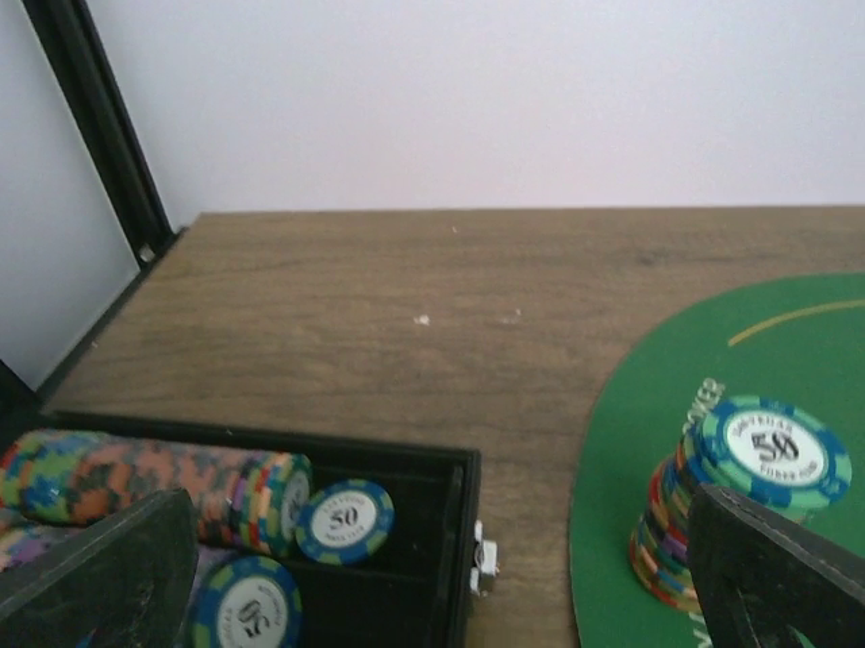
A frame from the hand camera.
Prompt: How much should the hand move in the plane normal to the approach direction to point right at the black case at pixel x=407, y=597?
[A] 12 millimeters left / 96 millimeters down
[B] 12 millimeters left / 96 millimeters up
Response: A

Prompt: From the fingertips, how far forward (along the gripper axis) is the black case at pixel x=407, y=597?
[A] 59 millimeters
[B] 259 millimeters
[C] 124 millimeters
[D] 28 millimeters
Response: A

